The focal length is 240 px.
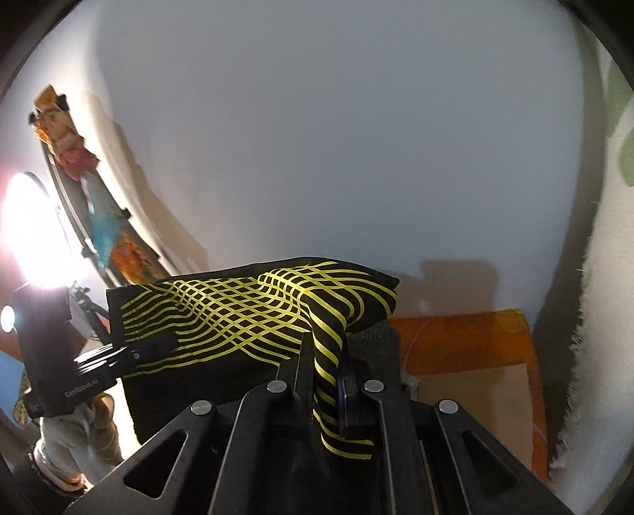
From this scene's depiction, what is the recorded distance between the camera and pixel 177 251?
324 mm

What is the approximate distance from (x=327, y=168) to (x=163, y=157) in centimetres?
19.0

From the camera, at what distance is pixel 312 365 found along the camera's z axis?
9.0 cm

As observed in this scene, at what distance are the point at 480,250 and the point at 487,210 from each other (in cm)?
4.7

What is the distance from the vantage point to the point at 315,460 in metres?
0.09

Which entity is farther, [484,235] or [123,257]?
[123,257]

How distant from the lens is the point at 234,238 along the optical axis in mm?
275

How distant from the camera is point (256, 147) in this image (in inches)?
7.57

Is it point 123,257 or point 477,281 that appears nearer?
point 477,281

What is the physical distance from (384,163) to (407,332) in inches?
8.16

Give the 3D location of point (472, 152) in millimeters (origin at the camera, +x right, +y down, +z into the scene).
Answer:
(122, -97, 148)

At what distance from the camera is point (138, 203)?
270mm

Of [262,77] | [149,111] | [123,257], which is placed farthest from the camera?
[123,257]

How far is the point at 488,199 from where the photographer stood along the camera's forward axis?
0.559ft

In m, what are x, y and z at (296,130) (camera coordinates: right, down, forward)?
(-0.018, -0.118, 0.175)

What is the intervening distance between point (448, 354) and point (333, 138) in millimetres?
257

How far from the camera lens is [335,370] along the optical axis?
0.09m

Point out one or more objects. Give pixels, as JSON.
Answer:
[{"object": "black pants", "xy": [254, 317]}]
